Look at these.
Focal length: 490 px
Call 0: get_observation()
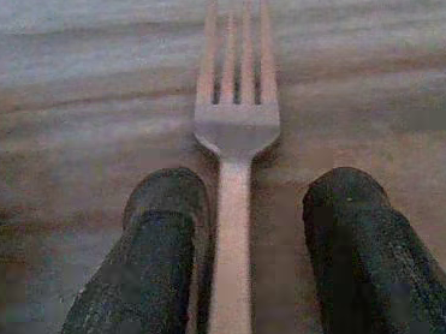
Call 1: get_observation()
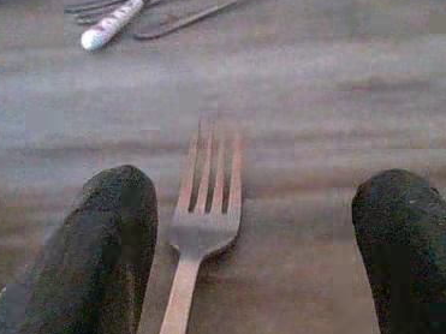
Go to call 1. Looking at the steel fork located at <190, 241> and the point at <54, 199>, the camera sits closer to the steel fork located at <190, 241>.
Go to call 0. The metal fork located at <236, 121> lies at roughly 123 millimetres from the camera.
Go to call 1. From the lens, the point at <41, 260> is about 68 millimetres away.
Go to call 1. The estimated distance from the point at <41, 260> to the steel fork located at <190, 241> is 75 millimetres.
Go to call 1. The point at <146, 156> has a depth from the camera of 179 millimetres.
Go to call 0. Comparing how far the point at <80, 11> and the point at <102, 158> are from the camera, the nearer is the point at <102, 158>.
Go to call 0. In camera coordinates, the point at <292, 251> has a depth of 104 millimetres.
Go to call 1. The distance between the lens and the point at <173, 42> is 274 millimetres.
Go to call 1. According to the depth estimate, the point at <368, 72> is 225 millimetres from the camera.
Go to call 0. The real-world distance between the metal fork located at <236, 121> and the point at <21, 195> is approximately 55 millimetres.
